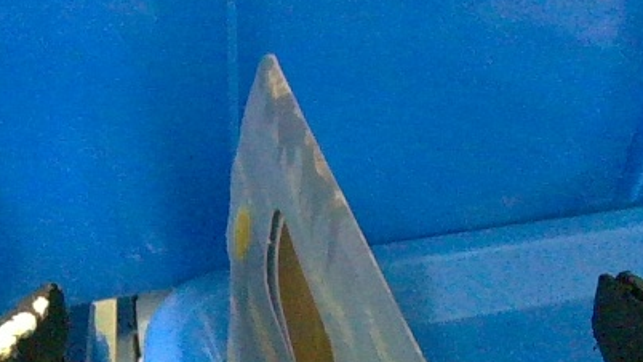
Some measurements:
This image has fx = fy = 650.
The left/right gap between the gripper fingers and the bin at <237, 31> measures 2.3 cm to the left.
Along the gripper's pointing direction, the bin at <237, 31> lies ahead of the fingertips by 13.2 cm.
